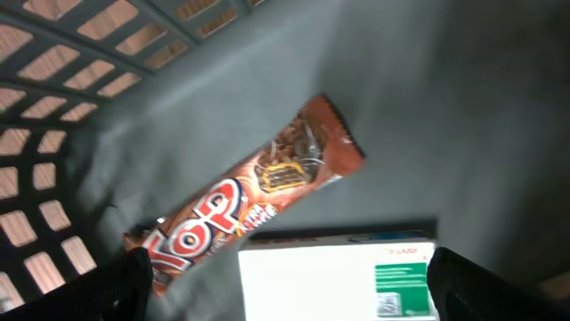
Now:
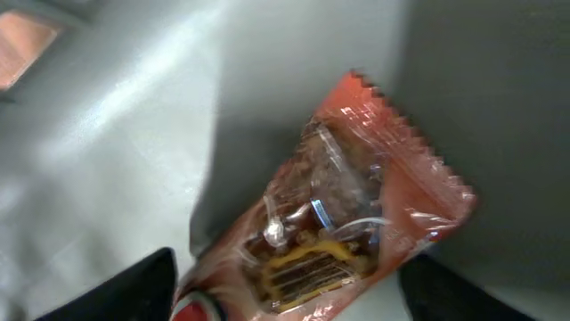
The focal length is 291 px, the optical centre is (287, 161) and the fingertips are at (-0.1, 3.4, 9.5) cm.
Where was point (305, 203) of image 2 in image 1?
[290, 145]
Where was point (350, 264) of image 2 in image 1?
[303, 175]
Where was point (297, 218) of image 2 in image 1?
[285, 150]
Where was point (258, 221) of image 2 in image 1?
[267, 150]
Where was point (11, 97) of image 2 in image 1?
[154, 72]
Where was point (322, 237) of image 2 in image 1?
[294, 160]
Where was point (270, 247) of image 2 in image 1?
[269, 161]
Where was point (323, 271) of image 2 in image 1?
[290, 176]
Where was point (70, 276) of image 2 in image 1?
[146, 174]
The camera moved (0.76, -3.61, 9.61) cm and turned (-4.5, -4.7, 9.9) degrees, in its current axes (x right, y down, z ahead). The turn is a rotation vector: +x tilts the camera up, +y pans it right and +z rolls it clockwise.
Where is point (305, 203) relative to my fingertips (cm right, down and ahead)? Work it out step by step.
In image 1: (290, 145)
Lens distortion: small
With the camera's turn undone = (290, 145) rotated by (4.5, 4.7, -9.9) degrees = (309, 120)
Parallax in y = 120 - 203 = -83 px
Pixels from centre = 120 - 161 = -41 px
Depth = (focal length * move down - pixels from centre * move ahead) / parallax = (291 * (-3.61) - (-41) * 9.61) / (-83) = (-1050.51 - (-394.01)) / (-83) = -656.5 / (-83) = 7.9 cm
Right of the camera = (x - centre x) * depth / focal length = (305 - 287) * 7.9 / 291 = 0.5 cm
Down from the camera = (y - centre y) * depth / focal length = (203 - 161) * 7.9 / 291 = 1.1 cm
From the fingertips = (right, down, depth) - fingertips = (0.5, 1.1, 7.9) - (-0.1, 3.4, 9.5) = (0.6, -2.3, -1.6) cm
Would the fingertips close on that exact spot? no
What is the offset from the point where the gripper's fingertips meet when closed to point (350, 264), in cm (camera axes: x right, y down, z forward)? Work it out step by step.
In image 1: (303, 175)
Lens distortion: small
With the camera's turn undone = (303, 175) rotated by (4.5, 4.7, -9.9) degrees = (327, 147)
Parallax in y = 147 - 264 = -117 px
Pixels from centre = 147 - 161 = -14 px
Depth = (focal length * move down - pixels from centre * move ahead) / parallax = (291 * (-3.61) - (-14) * 9.61) / (-117) = (-1050.51 - (-134.54)) / (-117) = -915.97 / (-117) = 7.8 cm
Right of the camera = (x - centre x) * depth / focal length = (350 - 287) * 7.8 / 291 = 1.7 cm
Down from the camera = (y - centre y) * depth / focal length = (264 - 161) * 7.8 / 291 = 2.8 cm
From the fingertips = (right, down, depth) - fingertips = (1.7, 2.8, 7.8) - (-0.1, 3.4, 9.5) = (1.8, -0.6, -1.7) cm
Would the fingertips close on that exact spot? maybe
